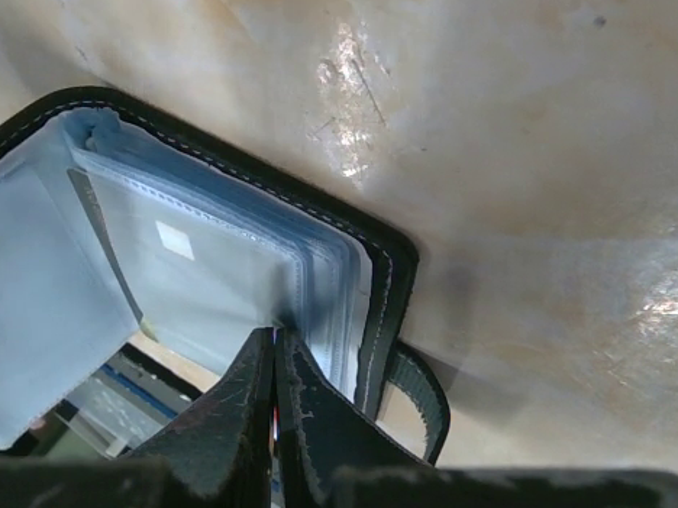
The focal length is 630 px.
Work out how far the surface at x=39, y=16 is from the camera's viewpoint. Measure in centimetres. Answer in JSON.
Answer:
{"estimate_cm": 12.2}
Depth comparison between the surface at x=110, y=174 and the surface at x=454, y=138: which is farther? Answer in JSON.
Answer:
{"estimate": "surface at x=110, y=174"}
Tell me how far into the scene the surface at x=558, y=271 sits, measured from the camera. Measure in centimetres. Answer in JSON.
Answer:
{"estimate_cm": 9.5}
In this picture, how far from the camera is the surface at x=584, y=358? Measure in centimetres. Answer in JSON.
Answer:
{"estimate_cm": 10.9}
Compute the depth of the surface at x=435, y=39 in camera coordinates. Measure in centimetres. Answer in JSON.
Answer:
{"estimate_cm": 7.6}
